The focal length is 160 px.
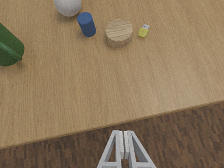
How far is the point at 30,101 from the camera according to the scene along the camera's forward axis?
30.7cm

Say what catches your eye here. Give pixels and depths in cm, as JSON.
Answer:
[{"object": "cylinder", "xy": [119, 33], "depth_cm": 30.8}, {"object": "plug", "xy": [143, 31], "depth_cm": 32.3}]

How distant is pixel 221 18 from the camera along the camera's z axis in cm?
32.4

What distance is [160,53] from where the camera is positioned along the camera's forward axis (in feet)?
1.02

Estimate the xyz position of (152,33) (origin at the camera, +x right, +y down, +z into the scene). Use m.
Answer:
(0.085, -0.107, 0.329)

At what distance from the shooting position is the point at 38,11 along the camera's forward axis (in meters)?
0.39

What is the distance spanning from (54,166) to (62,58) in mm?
1064

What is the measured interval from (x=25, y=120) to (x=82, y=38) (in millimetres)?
202

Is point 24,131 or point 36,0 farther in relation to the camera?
point 36,0

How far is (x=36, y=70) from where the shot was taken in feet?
1.08

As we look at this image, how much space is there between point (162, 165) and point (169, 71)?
38.35 inches

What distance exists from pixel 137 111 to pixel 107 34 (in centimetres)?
15.9

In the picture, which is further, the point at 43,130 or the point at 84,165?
the point at 84,165

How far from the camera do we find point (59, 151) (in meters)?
1.15

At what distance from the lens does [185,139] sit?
3.579ft

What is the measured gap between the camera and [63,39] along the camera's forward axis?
34.9cm

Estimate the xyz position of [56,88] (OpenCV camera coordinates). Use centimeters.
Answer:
(-10.9, 0.8, 31.0)
